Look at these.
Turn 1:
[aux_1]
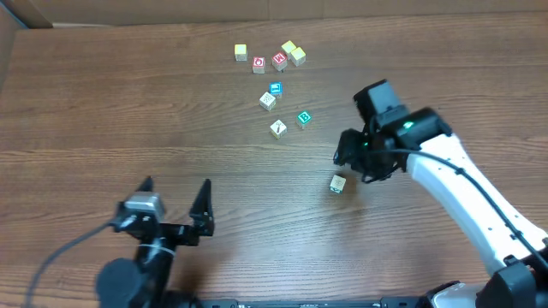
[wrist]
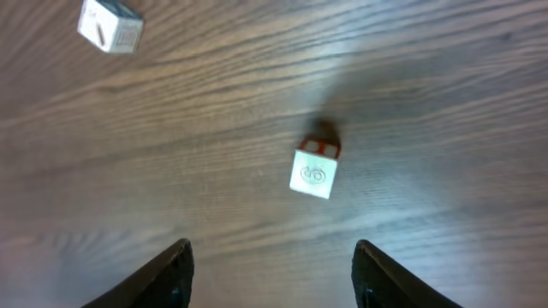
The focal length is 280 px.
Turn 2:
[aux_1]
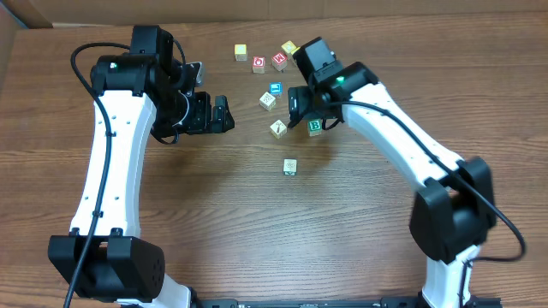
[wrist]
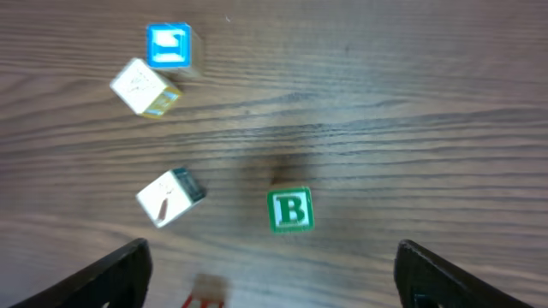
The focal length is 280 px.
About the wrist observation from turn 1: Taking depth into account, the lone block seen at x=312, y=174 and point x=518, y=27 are 144 mm apart.
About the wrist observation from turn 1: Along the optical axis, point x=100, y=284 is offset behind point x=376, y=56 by 197 mm.
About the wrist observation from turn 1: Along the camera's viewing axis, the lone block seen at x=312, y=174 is 188 mm out.
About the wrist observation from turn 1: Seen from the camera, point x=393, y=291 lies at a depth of 65 mm.
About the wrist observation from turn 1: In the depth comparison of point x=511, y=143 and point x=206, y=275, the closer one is point x=511, y=143.
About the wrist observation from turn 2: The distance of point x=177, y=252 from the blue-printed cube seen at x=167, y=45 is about 160 mm.
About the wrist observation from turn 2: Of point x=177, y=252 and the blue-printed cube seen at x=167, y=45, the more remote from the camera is point x=177, y=252.
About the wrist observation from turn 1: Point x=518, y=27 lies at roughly 155 mm from the camera.
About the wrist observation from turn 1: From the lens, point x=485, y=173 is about 184 mm away.
